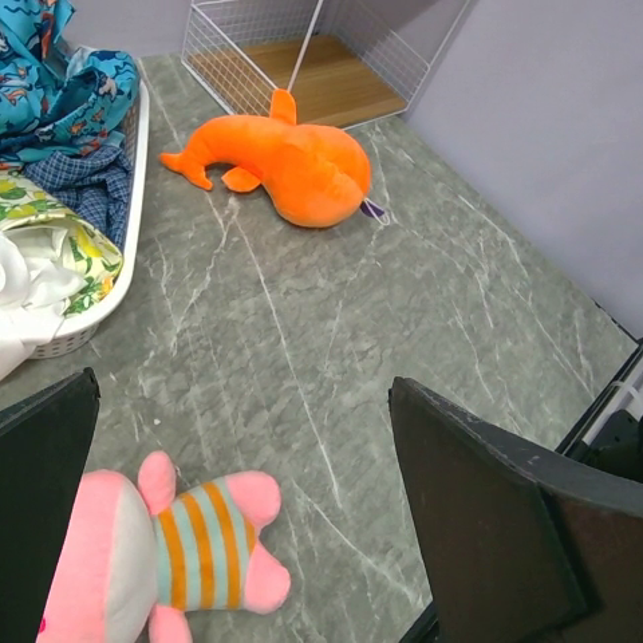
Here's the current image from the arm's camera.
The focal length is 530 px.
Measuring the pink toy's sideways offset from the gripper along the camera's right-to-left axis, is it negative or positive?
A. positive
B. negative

A

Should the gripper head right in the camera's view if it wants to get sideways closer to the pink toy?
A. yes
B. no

B

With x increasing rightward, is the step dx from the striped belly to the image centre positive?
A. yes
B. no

A

